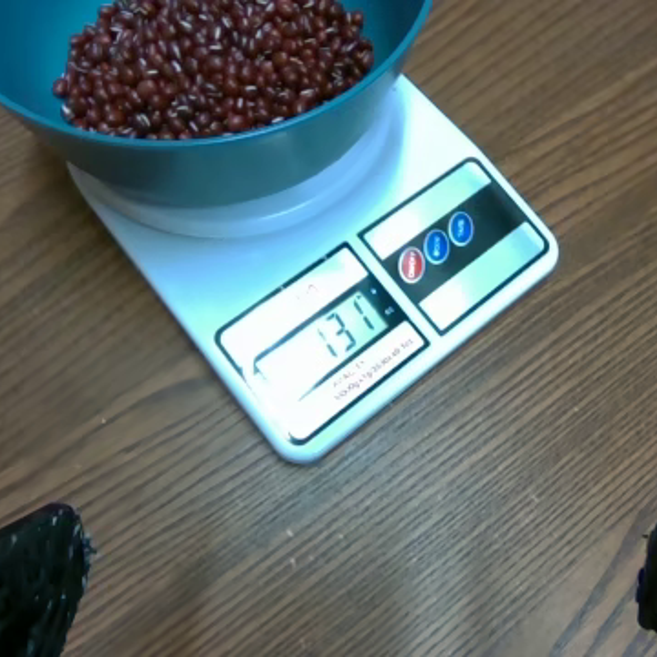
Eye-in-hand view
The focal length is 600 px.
Relative to the jaws, the side-to-side position of the bowl at x=2, y=37 is 5.2 in left.
Straight-line range from the fingertips to the scale at x=331, y=281: 6.2 in.
Depth-wise, along the approach, the bowl at x=2, y=37 lies in front of the fingers by 6.4 in.
